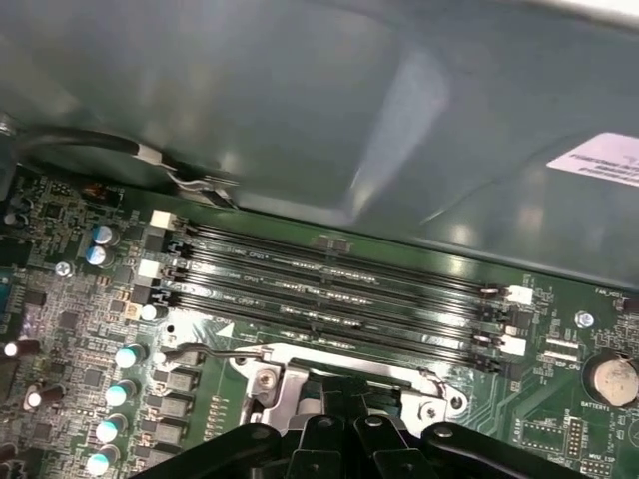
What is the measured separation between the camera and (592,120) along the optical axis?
0.060 meters

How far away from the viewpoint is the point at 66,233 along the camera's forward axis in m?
0.171

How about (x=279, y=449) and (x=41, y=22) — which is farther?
(x=279, y=449)

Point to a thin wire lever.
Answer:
[205,351]

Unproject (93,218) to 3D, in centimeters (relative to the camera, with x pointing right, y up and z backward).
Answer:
(-9.8, 1.1, -17.3)

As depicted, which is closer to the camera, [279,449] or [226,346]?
[279,449]

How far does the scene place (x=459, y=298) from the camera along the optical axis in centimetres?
17.4

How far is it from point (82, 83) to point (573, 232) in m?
0.139

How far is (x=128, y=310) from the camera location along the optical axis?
0.547 ft

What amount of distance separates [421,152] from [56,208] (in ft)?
0.532

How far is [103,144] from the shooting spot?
4.73 inches

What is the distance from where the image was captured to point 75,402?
0.163m

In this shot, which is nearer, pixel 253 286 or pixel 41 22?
pixel 41 22

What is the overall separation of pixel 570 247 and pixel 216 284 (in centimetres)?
13.6

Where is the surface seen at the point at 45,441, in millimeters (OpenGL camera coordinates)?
(-111, -81, -160)

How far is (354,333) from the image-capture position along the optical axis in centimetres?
17.0

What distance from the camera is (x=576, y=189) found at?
8.6 cm

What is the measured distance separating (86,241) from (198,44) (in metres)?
0.134
